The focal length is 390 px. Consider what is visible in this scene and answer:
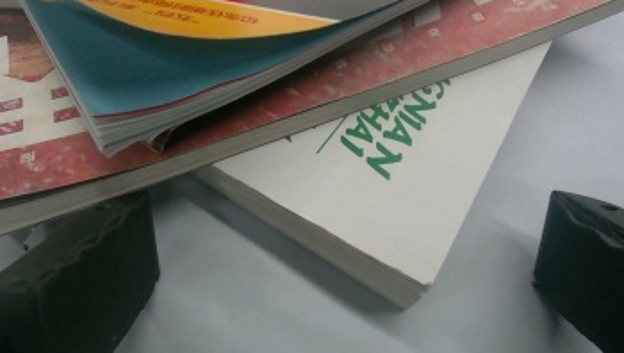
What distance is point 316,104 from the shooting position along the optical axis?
0.09 meters

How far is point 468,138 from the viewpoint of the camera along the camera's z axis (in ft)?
0.29

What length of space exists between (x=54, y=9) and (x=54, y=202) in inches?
1.51

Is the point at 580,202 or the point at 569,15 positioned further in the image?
the point at 569,15

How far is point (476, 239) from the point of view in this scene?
0.10 m

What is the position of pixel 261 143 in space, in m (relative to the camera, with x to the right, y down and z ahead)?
(-0.011, -0.007, 0.088)

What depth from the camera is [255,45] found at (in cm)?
8.0

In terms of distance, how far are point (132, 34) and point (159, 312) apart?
0.201 ft

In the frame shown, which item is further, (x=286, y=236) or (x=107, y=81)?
(x=286, y=236)

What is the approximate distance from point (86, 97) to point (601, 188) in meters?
0.12

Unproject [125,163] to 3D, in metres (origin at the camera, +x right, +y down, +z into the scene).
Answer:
(-0.038, -0.003, 0.078)

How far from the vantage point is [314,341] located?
0.283ft

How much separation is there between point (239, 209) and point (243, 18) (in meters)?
0.05

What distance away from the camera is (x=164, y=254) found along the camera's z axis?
0.316 feet

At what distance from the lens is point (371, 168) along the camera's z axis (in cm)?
8.6

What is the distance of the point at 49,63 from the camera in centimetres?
9.3

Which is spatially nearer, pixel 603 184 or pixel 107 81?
pixel 107 81

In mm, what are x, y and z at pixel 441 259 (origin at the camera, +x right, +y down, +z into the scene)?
(25, 16, 74)

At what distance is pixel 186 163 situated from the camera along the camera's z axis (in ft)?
0.27

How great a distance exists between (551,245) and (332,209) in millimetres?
44

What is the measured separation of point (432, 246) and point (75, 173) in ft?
0.23
